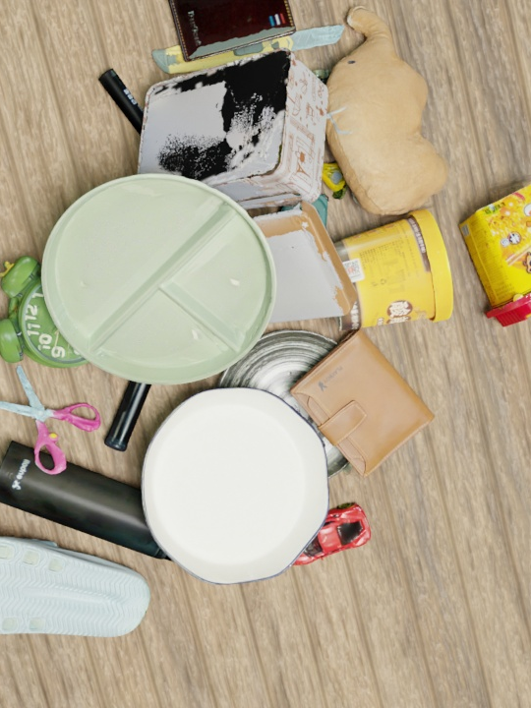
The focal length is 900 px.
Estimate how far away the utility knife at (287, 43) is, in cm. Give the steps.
Opposite edges: (154, 62), (341, 37)
Actual span across the view ≈ 20.3 cm
Span in pixels = √((341 - 154)² + (62 - 37)²) = 189 px
Depth = focal length × actual span / span in pixels = 900 × 20.3 / 189 = 96.7 cm
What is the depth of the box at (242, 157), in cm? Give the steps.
Opposite edges: (235, 61), (272, 324)
Actual span across the view ≈ 26.5 cm
Span in pixels = √((272 - 235)² + (324 - 61)²) = 266 px
Depth = focal length × actual span / span in pixels = 900 × 26.5 / 266 = 89.7 cm
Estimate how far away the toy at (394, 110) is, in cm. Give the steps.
Opposite edges: (350, 9), (402, 214)
Actual span across the view ≈ 22.2 cm
Span in pixels = √((402 - 350)² + (214 - 9)²) = 211 px
Depth = focal length × actual span / span in pixels = 900 × 22.2 / 211 = 94.7 cm
